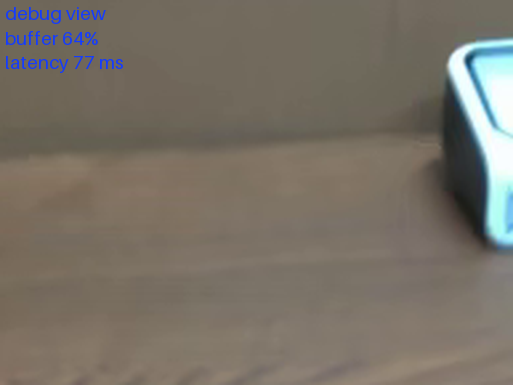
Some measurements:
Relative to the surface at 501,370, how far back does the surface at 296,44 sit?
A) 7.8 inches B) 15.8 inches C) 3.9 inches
A
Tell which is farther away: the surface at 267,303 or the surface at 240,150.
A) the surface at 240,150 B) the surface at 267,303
A
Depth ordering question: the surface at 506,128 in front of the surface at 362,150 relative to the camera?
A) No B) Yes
B
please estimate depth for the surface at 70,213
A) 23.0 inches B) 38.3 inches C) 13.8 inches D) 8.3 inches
A
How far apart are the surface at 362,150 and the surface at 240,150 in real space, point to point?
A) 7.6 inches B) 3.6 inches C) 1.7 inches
B
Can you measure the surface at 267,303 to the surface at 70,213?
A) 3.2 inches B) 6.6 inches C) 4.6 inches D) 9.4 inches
B
